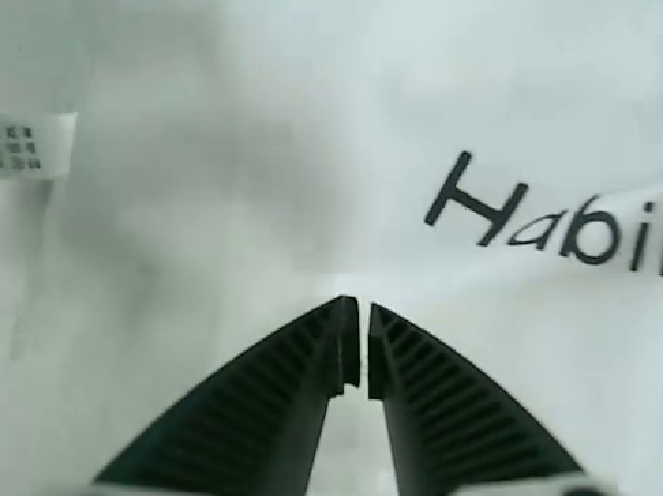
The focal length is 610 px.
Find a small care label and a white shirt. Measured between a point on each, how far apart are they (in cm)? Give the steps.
Small care label: pixel (21, 142), depth: about 16.3 cm
White shirt: pixel (352, 109), depth: about 16.7 cm
Difference across the image: about 8.8 cm
Depth difference = 16.7 - 16.3 = 0.4 cm
Total distance = sqrt(difference across the image^2 + depth difference^2) = sqrt(8.8^2 + 0.4^2) = 8.8 cm
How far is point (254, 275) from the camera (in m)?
0.177
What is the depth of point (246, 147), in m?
0.169
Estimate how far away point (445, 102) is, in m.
0.167
